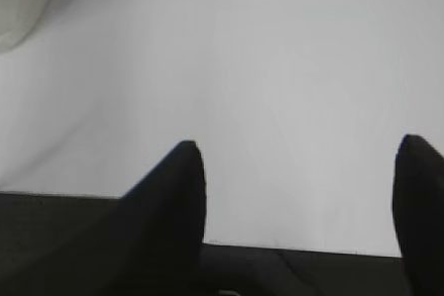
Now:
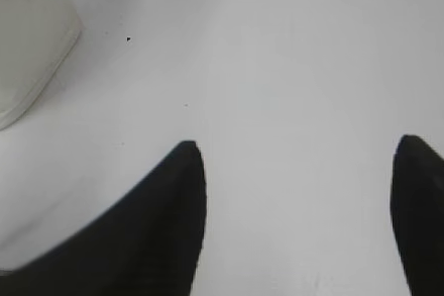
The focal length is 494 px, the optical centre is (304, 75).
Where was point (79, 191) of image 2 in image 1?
[97, 114]
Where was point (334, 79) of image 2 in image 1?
out of view
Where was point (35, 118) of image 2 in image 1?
[43, 35]
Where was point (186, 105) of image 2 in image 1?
[198, 21]
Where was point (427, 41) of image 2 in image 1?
out of view
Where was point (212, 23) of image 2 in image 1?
out of view
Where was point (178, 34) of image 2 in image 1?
out of view
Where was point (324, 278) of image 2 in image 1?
[344, 207]
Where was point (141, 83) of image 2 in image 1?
out of view
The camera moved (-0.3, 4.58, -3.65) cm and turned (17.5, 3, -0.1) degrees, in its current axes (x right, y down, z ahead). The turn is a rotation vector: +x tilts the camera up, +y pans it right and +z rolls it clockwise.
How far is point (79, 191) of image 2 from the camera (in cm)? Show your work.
Match in image 1: (97, 114)
Lens distortion: small
Corrected for the turn = (97, 114) rotated by (-17.5, -3, 0.1) degrees = (48, 277)
Shift in y = 277 - 191 = 86 px
Pixels from centre = 277 - 75 = 202 px
Depth = (focal length * move down - pixels from centre * move ahead) / shift = (494 * 4.58 - 202 * (-3.65)) / 86 = (2262.52 - (-737.3)) / 86 = 2999.82 / 86 = 34.9 cm
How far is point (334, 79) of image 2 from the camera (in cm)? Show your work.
Match in image 1: out of view, so can't triangulate
Depth by eye ~ 39.2 cm
